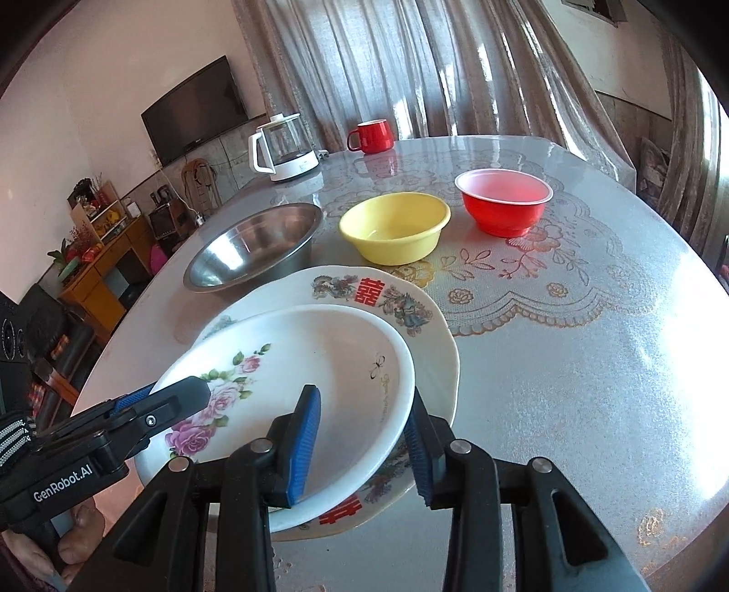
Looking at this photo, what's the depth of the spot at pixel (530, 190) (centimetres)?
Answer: 25.8 cm
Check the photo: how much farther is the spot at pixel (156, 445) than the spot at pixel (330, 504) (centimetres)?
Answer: 3.6 cm
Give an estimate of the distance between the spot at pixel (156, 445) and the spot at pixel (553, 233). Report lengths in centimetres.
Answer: 40.3 cm
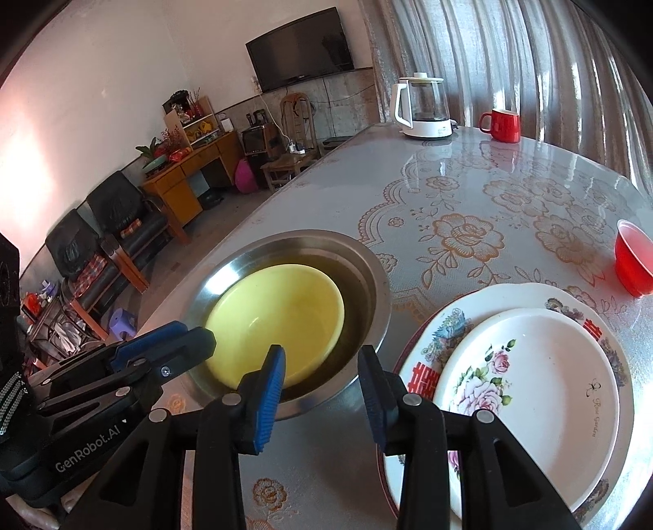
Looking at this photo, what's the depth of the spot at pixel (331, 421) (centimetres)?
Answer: 16.0 cm
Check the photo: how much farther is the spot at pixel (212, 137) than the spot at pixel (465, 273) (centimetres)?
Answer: 210.6 cm
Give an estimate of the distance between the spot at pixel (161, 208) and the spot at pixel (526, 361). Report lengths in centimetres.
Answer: 268.1 cm
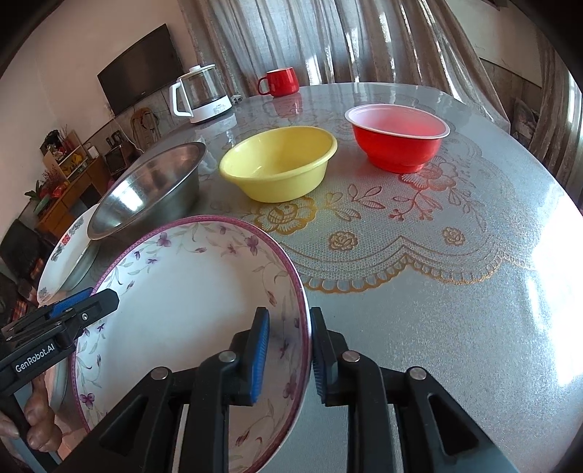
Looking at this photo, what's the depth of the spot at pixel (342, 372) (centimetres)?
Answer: 7.0 cm
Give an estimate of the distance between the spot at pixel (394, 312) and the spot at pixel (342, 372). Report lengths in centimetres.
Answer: 6.8 cm
